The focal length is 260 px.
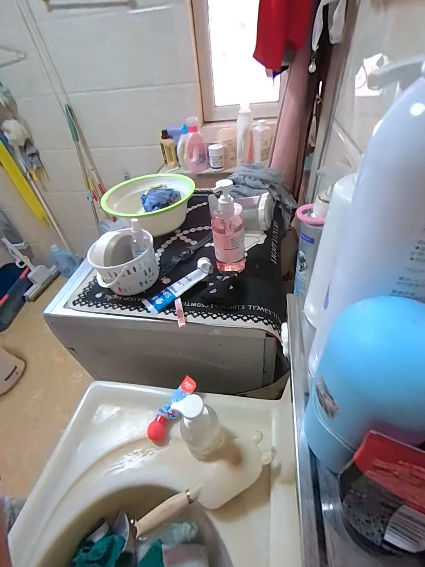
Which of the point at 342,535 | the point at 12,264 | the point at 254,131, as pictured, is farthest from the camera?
the point at 12,264

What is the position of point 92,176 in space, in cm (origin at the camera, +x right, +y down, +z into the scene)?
(-90.5, -81.0, 192.3)

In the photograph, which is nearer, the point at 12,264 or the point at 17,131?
the point at 17,131

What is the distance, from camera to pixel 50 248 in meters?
2.155

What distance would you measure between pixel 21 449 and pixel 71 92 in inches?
78.75

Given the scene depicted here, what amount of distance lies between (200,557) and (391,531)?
47.9cm

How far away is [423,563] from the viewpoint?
0.455 ft

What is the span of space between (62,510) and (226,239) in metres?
0.563

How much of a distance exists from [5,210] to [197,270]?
6.929 ft

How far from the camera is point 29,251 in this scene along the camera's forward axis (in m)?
2.107

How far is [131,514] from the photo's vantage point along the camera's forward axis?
494 millimetres

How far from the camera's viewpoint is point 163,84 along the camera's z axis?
1.469 metres

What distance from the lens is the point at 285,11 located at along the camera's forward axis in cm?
48.7

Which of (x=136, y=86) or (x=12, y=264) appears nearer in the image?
(x=136, y=86)

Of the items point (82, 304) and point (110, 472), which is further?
point (82, 304)

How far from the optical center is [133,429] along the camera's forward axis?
21.10 inches

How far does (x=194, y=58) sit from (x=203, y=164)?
55.8cm

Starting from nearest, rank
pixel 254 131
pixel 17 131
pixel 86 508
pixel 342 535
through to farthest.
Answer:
pixel 342 535, pixel 86 508, pixel 254 131, pixel 17 131

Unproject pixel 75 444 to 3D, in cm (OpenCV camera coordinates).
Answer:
(-27.7, 32.5, 53.6)

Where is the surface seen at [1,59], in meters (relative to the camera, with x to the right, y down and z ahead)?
(-1.169, -1.242, 1.404)

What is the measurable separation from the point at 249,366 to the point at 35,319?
1.960 meters

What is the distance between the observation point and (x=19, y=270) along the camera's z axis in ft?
6.937

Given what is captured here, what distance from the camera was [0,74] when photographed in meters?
1.456
